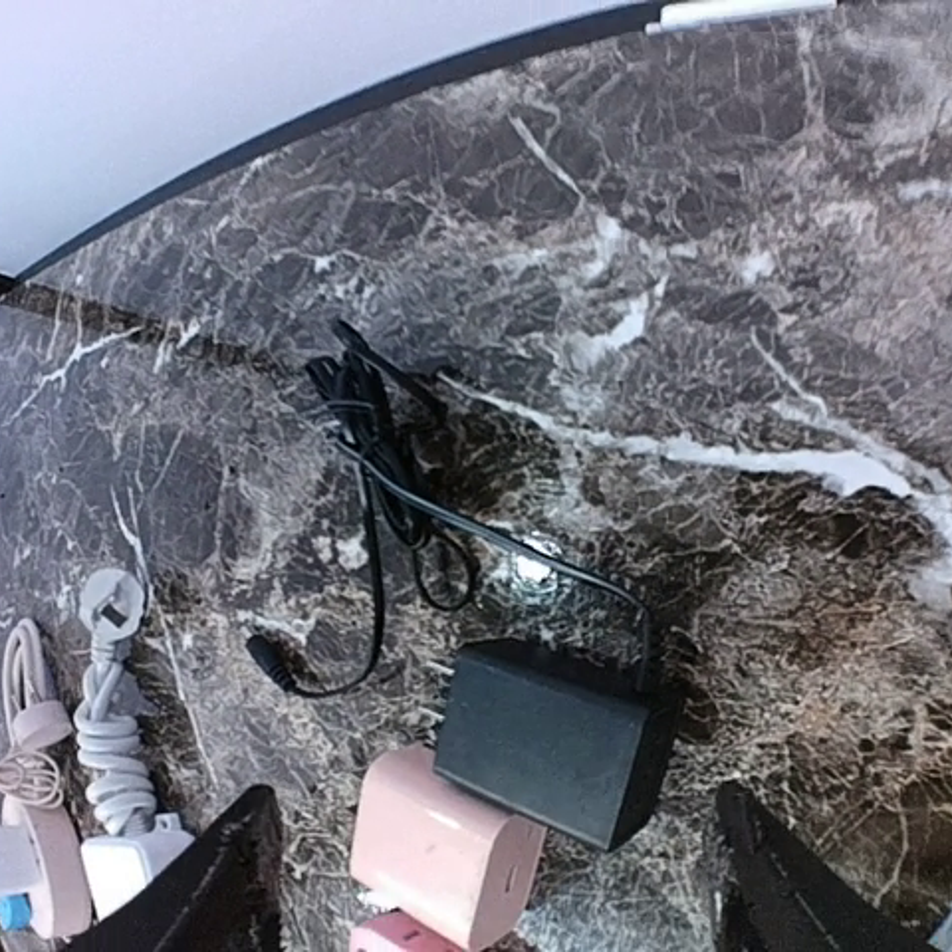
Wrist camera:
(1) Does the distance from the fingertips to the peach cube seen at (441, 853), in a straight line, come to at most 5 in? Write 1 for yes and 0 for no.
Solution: 1
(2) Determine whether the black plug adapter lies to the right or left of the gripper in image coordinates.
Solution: right
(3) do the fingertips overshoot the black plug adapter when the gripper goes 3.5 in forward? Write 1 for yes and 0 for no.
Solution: 1
